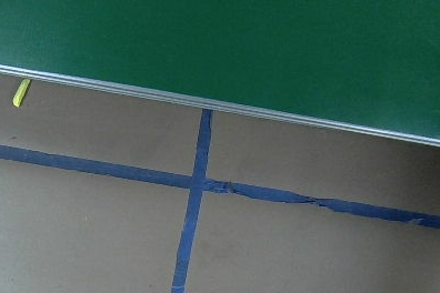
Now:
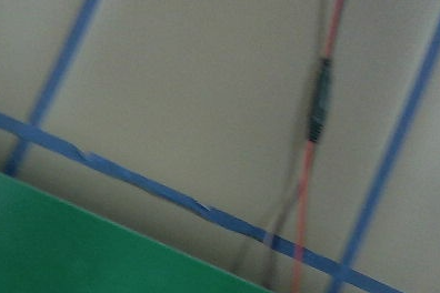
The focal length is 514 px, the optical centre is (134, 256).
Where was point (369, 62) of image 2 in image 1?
out of view
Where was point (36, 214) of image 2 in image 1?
out of view
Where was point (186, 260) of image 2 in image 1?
out of view
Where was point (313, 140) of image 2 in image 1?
out of view
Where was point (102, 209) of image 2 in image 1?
out of view
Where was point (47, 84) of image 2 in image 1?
out of view
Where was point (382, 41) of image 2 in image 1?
out of view
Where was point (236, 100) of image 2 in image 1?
out of view
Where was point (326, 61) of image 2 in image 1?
out of view
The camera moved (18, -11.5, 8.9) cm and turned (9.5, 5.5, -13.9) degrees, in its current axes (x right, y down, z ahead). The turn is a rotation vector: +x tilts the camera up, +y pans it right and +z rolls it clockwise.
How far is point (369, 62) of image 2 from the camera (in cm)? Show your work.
Same point in image 1: out of view, so can't triangulate
Depth ≈ 36.3 cm
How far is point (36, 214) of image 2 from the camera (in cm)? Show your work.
Same point in image 1: out of view, so can't triangulate
Depth ≈ 27.0 cm
